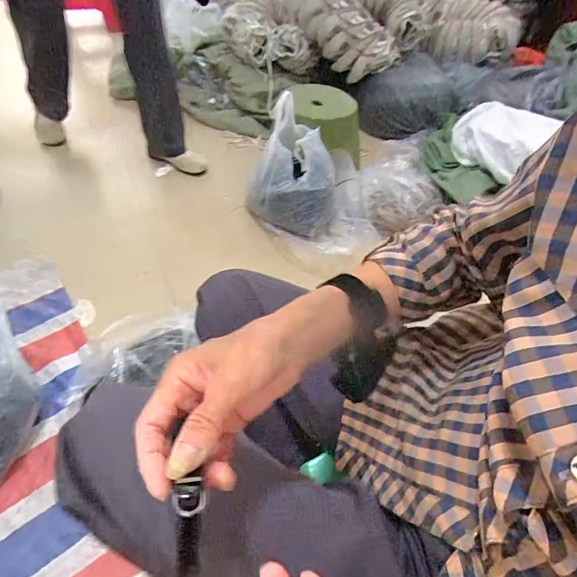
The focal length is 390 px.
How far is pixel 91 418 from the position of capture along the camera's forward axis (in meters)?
0.334

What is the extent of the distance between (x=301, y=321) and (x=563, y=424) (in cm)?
15.8

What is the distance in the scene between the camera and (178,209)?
1.285 m

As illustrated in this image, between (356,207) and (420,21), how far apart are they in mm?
947

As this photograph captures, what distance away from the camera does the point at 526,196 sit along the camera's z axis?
10.44 inches

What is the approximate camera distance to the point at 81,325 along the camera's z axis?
0.879m

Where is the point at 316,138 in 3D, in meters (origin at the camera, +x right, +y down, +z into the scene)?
(0.080, -0.427, 1.118)

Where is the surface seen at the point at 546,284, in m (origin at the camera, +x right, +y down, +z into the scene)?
(0.148, -0.002, 0.226)

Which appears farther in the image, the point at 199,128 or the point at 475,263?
the point at 199,128

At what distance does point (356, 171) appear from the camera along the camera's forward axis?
121.5cm

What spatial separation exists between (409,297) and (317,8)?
1.442 meters

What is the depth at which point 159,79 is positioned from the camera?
122.0 cm

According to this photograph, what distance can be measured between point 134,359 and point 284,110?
2.534ft

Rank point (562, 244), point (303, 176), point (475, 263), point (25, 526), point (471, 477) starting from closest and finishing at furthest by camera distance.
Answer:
1. point (562, 244)
2. point (471, 477)
3. point (475, 263)
4. point (25, 526)
5. point (303, 176)

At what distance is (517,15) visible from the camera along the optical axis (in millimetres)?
1669

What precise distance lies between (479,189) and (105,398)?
3.706ft

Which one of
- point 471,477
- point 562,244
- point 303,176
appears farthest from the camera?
point 303,176

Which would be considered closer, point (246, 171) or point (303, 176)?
point (303, 176)

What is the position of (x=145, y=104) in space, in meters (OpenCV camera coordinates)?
(-0.466, -0.601, 1.286)

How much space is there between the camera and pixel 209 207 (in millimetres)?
1235

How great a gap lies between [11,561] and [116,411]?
0.494 m

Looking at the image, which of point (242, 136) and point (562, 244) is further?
point (242, 136)

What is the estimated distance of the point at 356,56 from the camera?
143.6cm
